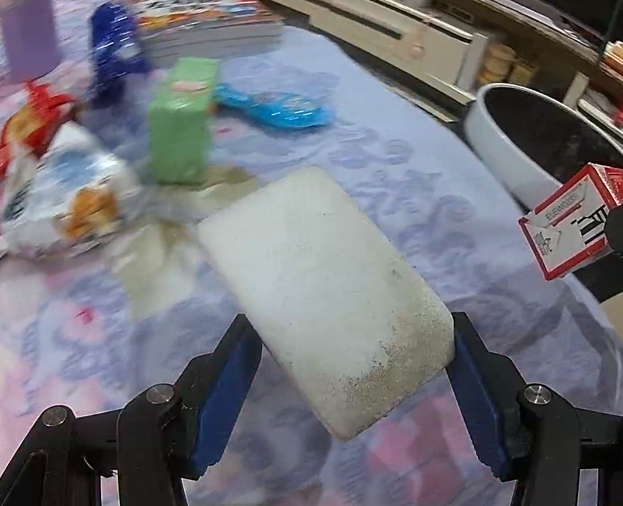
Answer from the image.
<question>By how much does the camera's distance to the spot at pixel 309,63 exceed its distance to the snack bag @ 61,199 (cm)? A rough figure will do.</question>
<answer>18 cm</answer>
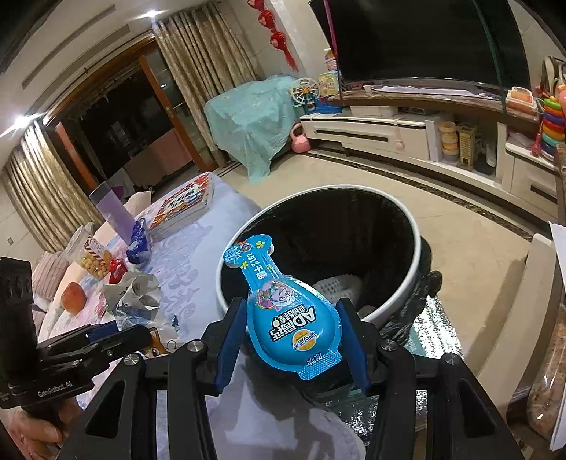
<question>By how much does the camera's distance to the crumpled packet @ 133,295 exceed its distance to the blue bottle-shaped snack package @ 285,312 (cm)? A rough figure will do.</question>
<answer>3 cm</answer>
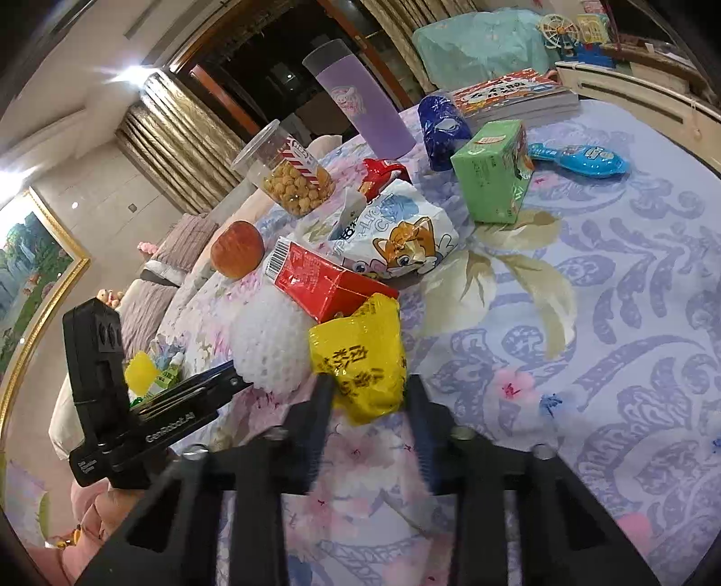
<question>By how much does the camera's distance to the blue wrapper @ 442,131 exceed its distance to the green box @ 491,176 (cm)? A rough figure will do.</question>
<answer>6 cm</answer>
